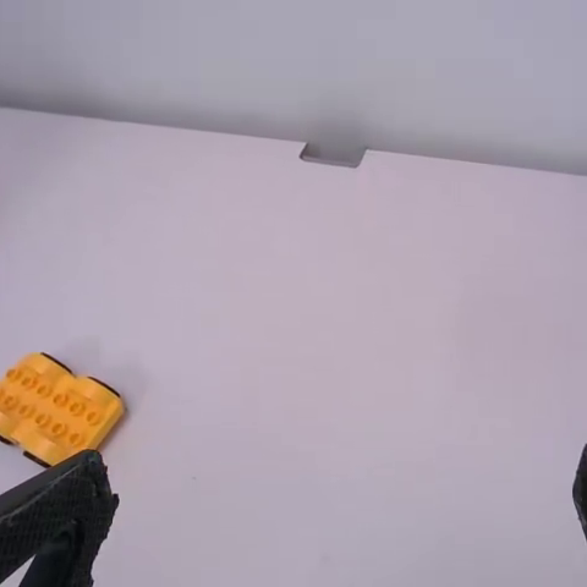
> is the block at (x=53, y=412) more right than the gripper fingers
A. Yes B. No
B. No
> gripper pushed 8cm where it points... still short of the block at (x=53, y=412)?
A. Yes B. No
A. Yes
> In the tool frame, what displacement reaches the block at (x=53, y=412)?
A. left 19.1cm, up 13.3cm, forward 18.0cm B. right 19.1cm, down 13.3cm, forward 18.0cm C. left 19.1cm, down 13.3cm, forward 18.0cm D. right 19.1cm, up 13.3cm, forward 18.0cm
C. left 19.1cm, down 13.3cm, forward 18.0cm
